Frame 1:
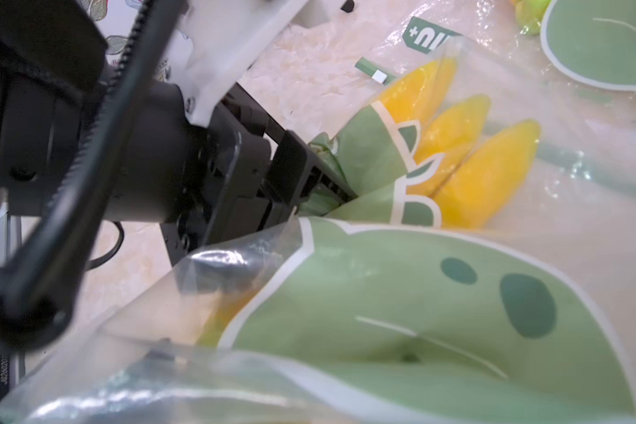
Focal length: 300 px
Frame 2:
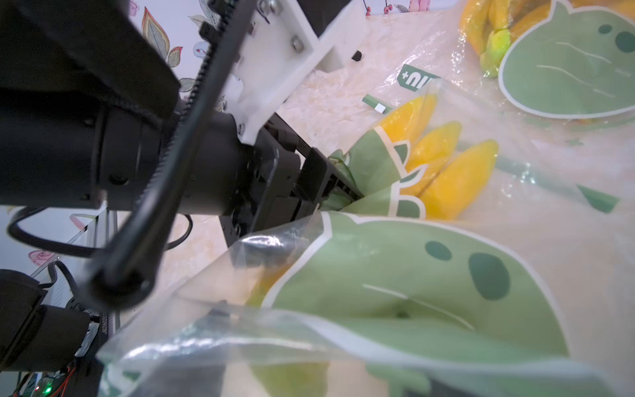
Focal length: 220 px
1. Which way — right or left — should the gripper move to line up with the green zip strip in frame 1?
right
